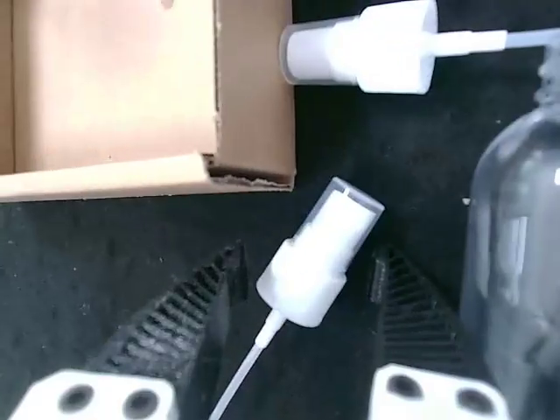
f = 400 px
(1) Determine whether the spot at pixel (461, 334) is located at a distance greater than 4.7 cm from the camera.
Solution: Yep
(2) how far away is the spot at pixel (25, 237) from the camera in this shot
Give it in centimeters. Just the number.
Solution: 19.7
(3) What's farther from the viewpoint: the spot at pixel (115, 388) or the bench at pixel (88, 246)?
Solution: bench at pixel (88, 246)
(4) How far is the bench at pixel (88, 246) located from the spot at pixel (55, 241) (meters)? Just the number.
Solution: 0.023
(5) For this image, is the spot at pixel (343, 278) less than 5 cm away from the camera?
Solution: Nope
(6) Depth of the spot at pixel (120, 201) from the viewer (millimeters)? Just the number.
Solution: 166
